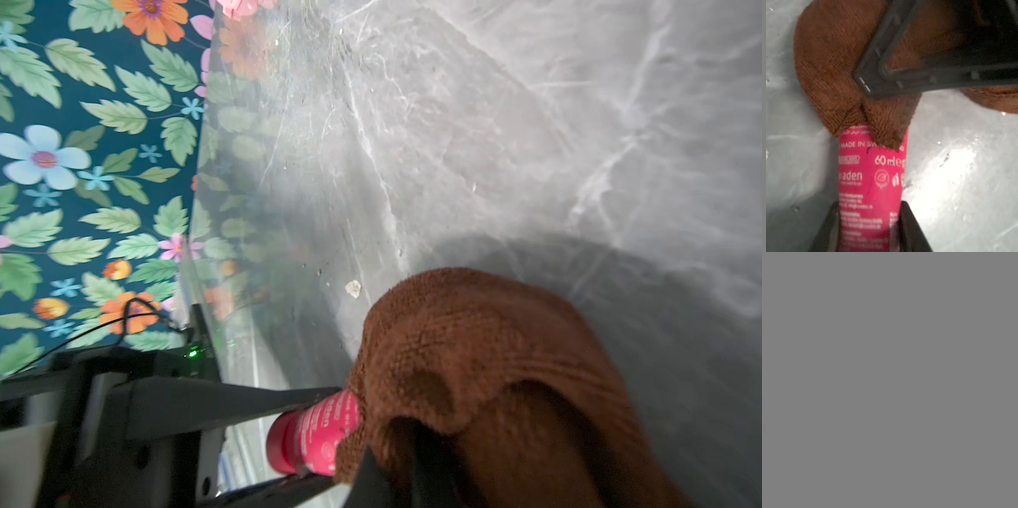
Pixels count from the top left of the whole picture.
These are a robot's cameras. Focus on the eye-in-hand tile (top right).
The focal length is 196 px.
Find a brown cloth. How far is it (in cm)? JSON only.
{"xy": [844, 46], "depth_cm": 9.3}
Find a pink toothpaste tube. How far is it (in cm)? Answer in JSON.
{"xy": [870, 181], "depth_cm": 8.7}
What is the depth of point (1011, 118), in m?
0.12
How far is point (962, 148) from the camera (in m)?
0.12
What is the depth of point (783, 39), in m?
0.11
